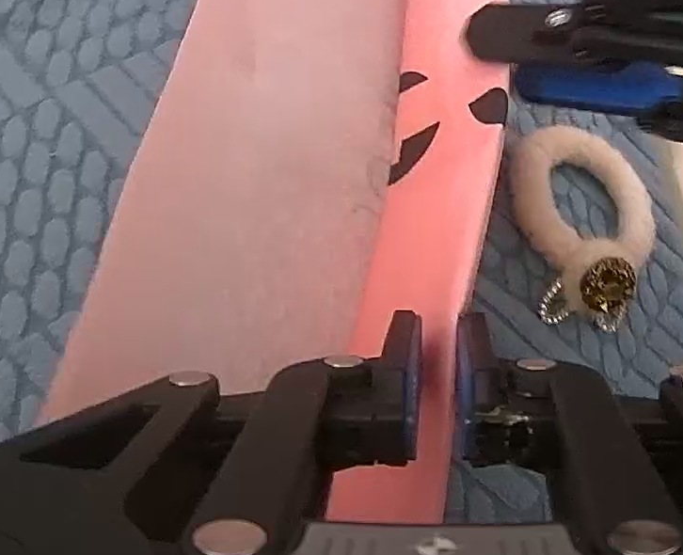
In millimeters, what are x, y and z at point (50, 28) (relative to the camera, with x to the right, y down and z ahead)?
(-92, -72, 195)

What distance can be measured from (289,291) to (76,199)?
0.06m

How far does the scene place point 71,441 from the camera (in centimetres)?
8.4

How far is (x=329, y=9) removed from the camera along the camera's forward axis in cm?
23.9

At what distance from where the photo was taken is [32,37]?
0.626 feet

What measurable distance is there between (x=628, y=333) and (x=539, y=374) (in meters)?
0.15

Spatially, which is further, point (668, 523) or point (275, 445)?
point (275, 445)

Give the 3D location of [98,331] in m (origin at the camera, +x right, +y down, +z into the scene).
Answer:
(-0.061, 0.015, 0.170)

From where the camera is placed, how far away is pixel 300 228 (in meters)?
0.20

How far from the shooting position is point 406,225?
0.19m

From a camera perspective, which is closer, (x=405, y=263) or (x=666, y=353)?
(x=405, y=263)

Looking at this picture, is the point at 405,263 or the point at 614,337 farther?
the point at 614,337

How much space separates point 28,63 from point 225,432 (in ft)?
0.47

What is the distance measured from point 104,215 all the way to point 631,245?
17.5 cm

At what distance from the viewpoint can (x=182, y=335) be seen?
0.582ft

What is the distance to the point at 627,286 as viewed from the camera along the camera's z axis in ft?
0.72

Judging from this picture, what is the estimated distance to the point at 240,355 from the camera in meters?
0.18

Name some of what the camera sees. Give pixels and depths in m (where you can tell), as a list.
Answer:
- fluffy white hair tie (580, 200)
- pale pink sheet (270, 63): 0.220 m
